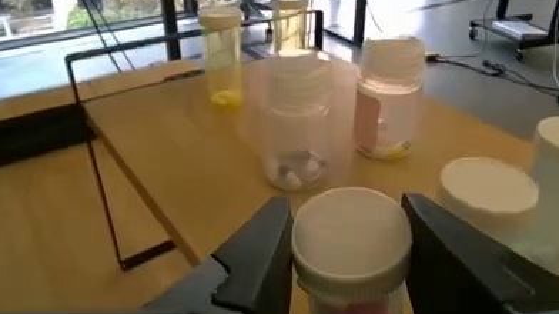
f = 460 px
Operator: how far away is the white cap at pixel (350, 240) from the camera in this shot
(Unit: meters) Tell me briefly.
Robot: About 0.095 meters.
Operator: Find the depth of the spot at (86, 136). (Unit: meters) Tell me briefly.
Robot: The camera is 0.555 meters from the spot at (86, 136).
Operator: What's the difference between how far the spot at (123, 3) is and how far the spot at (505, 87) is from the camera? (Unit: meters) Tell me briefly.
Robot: I'd say 0.865 meters.
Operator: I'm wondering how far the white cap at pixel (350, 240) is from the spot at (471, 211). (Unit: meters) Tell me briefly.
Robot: About 0.044 meters, straight-line.
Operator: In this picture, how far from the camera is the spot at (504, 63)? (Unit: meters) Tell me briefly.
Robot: Roughly 2.902 meters from the viewpoint.
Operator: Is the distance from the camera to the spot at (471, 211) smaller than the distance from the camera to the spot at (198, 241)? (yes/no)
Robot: yes
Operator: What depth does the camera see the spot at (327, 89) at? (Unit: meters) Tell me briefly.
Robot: 0.211 meters or so.
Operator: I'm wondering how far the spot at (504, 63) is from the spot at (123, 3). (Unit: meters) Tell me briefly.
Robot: My estimate is 2.757 meters.
